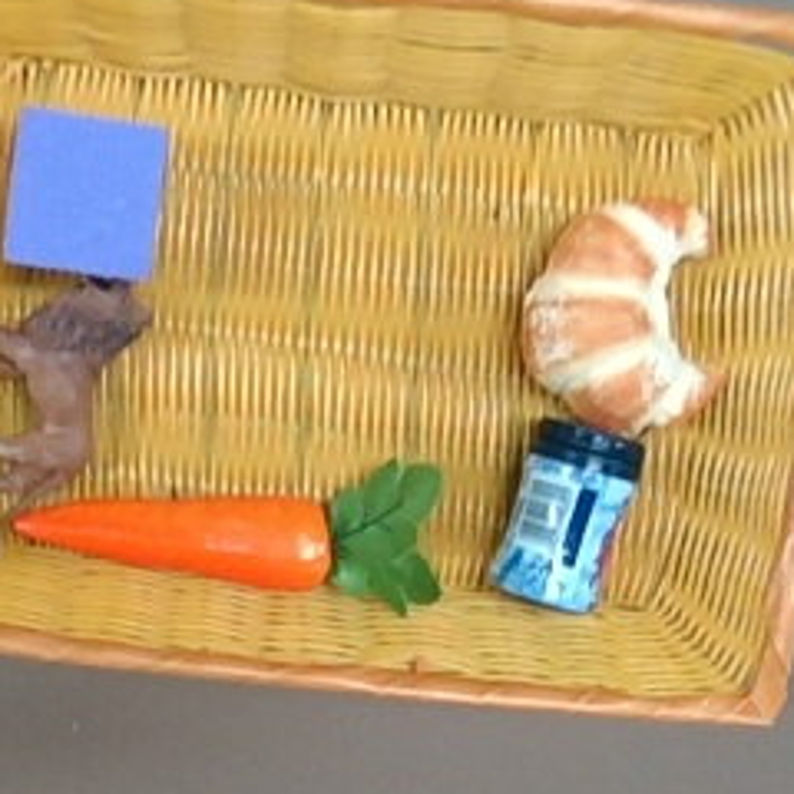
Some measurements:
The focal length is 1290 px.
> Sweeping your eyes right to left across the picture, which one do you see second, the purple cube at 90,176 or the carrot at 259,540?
the purple cube
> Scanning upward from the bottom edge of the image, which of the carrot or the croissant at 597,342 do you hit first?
the carrot
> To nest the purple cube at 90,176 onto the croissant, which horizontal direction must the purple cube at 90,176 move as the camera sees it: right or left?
right
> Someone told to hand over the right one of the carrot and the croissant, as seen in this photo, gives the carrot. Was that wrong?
yes
